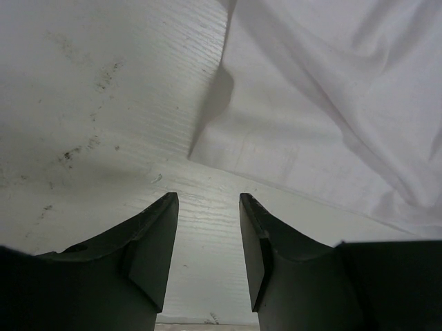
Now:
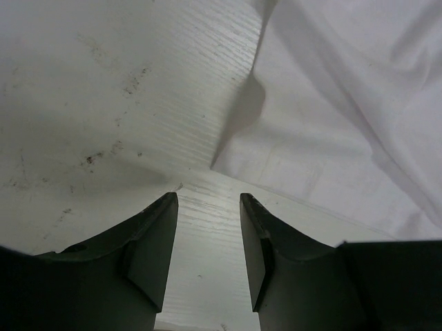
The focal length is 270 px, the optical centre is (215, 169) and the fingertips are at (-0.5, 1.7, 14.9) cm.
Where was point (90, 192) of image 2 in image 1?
[69, 187]
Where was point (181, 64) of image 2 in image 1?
[152, 58]
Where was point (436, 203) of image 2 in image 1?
[406, 182]
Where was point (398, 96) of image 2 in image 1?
[361, 80]
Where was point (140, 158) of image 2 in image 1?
[118, 152]
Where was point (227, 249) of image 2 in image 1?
[210, 237]
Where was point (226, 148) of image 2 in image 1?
[201, 138]
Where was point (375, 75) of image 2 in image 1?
[336, 61]
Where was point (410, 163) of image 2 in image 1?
[378, 143]
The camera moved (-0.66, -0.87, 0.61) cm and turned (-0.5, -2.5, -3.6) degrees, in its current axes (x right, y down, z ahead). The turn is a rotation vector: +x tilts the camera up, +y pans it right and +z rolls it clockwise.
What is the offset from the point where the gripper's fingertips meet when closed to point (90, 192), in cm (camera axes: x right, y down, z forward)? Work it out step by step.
In image 1: (69, 187)
Lens distortion: small
With the camera's turn undone = (69, 187) rotated by (0.5, 2.5, 3.6) degrees = (83, 176)
Parallax in y = 176 − 192 = -16 px
Pixels from centre = 176 − 169 = 7 px
Depth = (focal length × move down − pixels from centre × move ahead) / parallax = (270 × (-0.87) − 7 × 0.61) / (-16) = (-234.9 − 4.27) / (-16) = -239.17 / (-16) = 14.9 cm
Right of the camera = (x − centre x) × depth / focal length = (90 − 215) × 14.9 / 270 = -6.9 cm
Down from the camera = (y − centre y) × depth / focal length = (192 − 169) × 14.9 / 270 = 1.3 cm
Offset = (right, down, depth) − fingertips = (-6.9, 1.3, 14.9) − (-0.5, 1.7, 14.9) = (-6.4, -0.4, 0.0) cm
Between the fingers? no
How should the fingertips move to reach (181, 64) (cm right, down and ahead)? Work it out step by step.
In image 1: (152, 58)
Lens distortion: small
With the camera's turn undone = (152, 58) rotated by (0.5, 2.5, 3.6) degrees = (171, 53)
Parallax in y = 53 − 64 = -11 px
Pixels from centre = 53 − 169 = -116 px
Depth = (focal length × move down − pixels from centre × move ahead) / parallax = (270 × (-0.87) − (-116) × 0.61) / (-11) = (-234.9 − (-70.76)) / (-11) = -164.14 / (-11) = 14.9 cm
Right of the camera = (x − centre x) × depth / focal length = (181 − 215) × 14.9 / 270 = -1.9 cm
Down from the camera = (y − centre y) × depth / focal length = (64 − 169) × 14.9 / 270 = -5.8 cm
Offset = (right, down, depth) − fingertips = (-1.9, -5.8, 14.9) − (-0.5, 1.7, 14.9) = (-1.4, -7.5, 0.0) cm
Between the fingers? no
